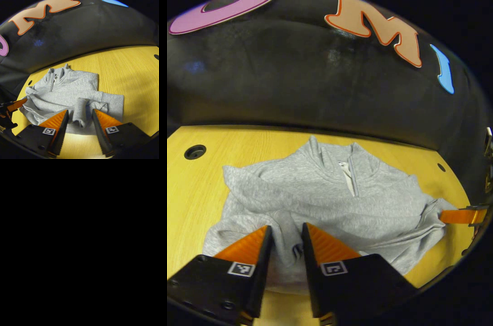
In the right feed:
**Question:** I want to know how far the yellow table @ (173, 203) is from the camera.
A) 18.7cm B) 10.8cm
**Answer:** B

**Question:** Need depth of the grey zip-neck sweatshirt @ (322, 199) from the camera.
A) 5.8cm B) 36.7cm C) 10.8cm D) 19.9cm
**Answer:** D

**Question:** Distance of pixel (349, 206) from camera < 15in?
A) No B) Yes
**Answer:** B

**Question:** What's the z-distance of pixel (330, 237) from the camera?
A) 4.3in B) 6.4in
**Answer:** A

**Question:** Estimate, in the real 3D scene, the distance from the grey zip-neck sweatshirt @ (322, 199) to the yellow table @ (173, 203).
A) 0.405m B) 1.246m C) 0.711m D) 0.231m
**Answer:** D

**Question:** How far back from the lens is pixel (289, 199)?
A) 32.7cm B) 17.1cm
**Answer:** B

